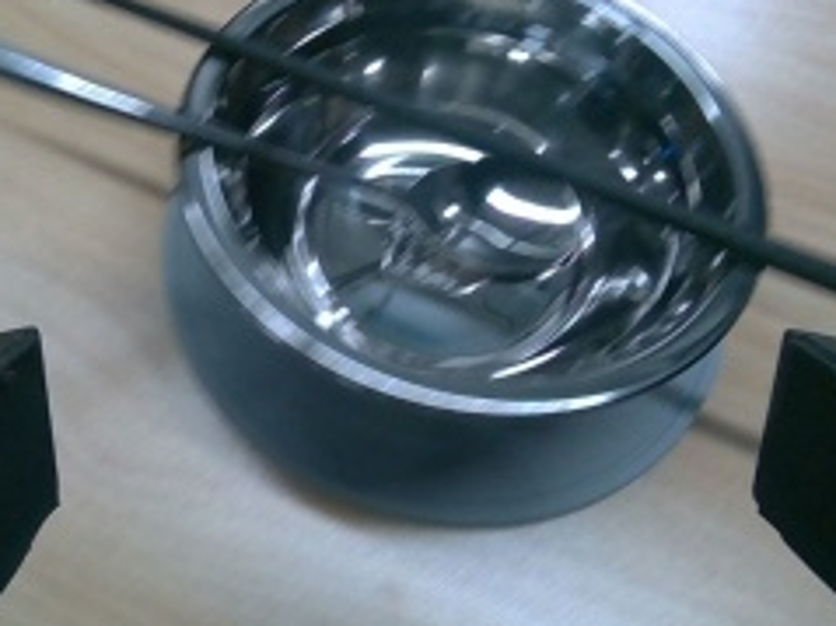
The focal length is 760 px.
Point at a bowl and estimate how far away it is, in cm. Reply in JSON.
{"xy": [452, 330], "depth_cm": 20.3}
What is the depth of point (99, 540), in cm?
17.5
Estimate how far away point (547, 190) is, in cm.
21.1
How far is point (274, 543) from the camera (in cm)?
17.7
